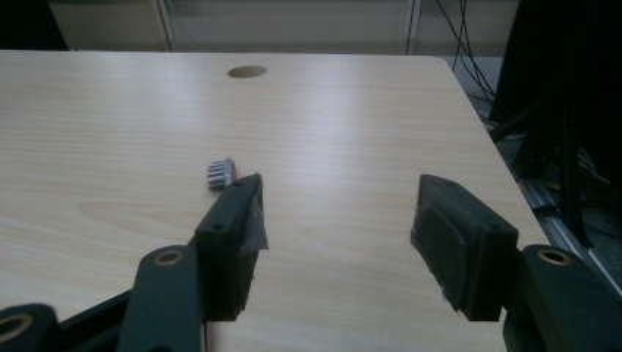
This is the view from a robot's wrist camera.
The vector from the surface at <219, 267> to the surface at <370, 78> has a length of 34 cm.
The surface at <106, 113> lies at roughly 31 cm from the camera.
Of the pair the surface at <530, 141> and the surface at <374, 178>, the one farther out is the surface at <530, 141>.
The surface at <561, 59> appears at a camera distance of 95 cm.
